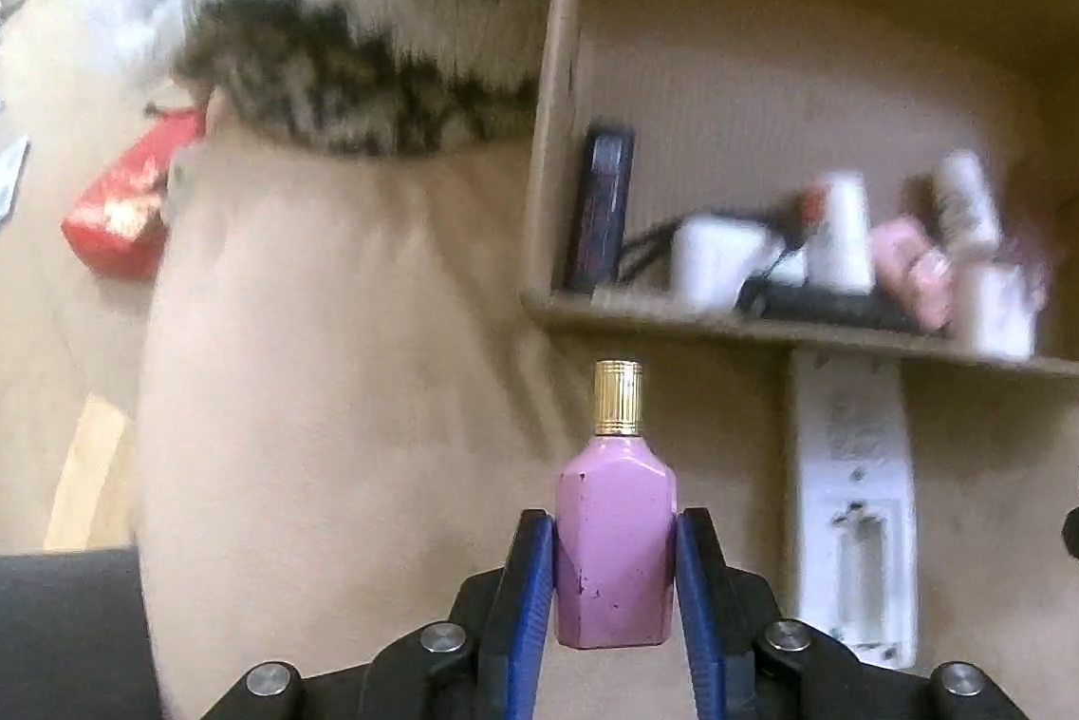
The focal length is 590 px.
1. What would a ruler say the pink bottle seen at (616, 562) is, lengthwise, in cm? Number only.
5.9
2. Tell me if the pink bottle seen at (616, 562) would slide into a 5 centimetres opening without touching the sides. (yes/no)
Yes.
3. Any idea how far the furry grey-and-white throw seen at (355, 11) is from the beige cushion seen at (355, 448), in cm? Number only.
17.1
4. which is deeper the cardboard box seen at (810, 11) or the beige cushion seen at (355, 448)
cardboard box
